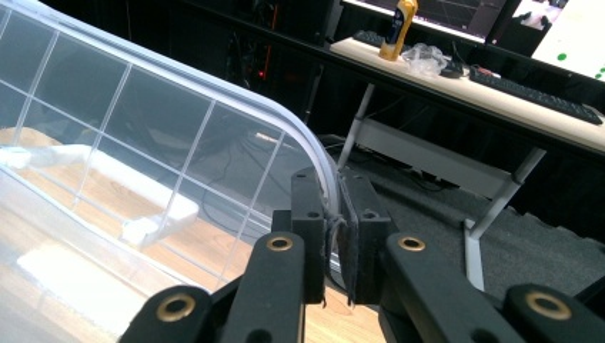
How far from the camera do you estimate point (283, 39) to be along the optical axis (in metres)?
0.93

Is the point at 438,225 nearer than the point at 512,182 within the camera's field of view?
No

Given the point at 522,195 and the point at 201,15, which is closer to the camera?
the point at 201,15

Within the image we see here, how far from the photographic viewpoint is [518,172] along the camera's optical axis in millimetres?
1315

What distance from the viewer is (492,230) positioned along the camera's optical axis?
1669 millimetres

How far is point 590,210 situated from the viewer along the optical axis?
1.72 meters

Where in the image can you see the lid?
(314,152)

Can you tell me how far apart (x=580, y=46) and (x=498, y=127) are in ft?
2.23

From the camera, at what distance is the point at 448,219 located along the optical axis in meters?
1.65

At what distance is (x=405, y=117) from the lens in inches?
66.02

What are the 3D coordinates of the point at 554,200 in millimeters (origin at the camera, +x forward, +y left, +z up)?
(1763, -1446, -169)

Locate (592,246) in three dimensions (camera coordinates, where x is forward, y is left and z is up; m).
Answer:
(1.774, -1.673, -0.432)

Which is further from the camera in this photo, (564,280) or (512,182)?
(564,280)

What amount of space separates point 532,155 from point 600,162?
49.9 cm

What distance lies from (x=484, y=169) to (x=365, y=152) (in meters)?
0.72

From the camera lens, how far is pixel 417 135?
172.4cm

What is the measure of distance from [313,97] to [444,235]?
3.385ft

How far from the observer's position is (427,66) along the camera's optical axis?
97.9cm
